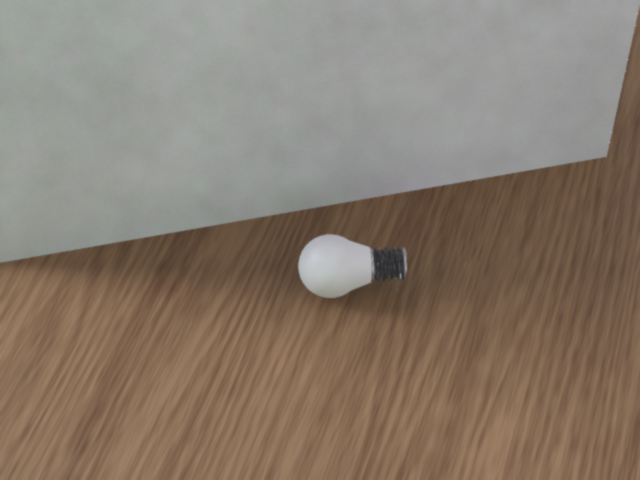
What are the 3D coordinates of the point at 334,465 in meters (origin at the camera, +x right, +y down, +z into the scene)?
(0.004, 0.070, 0.480)

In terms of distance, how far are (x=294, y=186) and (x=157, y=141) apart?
0.187 ft

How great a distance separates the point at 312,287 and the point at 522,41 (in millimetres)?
109

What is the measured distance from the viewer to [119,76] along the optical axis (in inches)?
19.27

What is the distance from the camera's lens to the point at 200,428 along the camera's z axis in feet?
1.60

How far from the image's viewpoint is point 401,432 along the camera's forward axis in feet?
1.60

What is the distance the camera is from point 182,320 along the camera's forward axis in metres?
0.52

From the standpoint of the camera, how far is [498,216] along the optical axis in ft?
1.82

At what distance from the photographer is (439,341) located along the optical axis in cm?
51.5

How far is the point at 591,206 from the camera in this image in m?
0.56

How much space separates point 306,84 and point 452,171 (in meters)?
0.08

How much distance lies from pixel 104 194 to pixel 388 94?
102 millimetres

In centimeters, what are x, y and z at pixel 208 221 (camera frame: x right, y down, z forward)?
(-3.9, -0.7, 54.7)

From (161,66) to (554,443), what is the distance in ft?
0.56

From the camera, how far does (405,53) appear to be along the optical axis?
51.4 cm

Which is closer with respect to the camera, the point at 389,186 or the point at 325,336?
the point at 325,336

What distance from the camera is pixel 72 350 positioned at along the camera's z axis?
0.51 m

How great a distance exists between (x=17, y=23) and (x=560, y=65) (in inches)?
7.42

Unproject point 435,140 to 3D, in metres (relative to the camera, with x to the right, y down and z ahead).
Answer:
(0.041, -0.035, 0.548)
